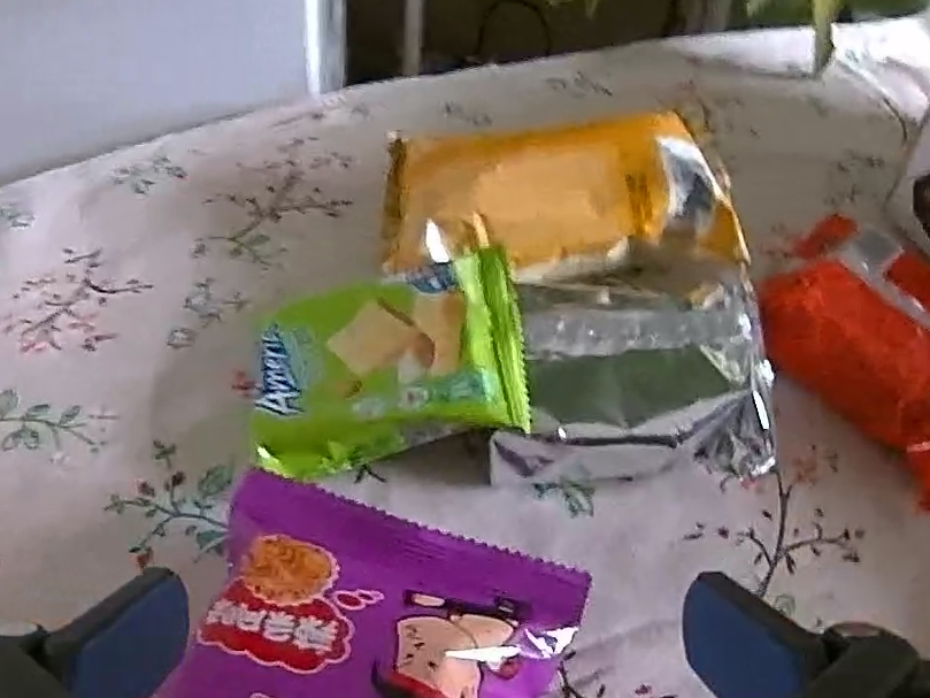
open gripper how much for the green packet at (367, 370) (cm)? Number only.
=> 7.7
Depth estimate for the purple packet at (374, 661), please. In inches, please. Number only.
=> 6.9
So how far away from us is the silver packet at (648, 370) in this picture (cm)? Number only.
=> 23.2
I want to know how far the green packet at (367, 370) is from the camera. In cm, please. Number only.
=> 23.6
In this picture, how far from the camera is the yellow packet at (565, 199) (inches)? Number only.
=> 10.6
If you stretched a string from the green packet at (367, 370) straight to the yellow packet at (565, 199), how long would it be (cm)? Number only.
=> 8.9
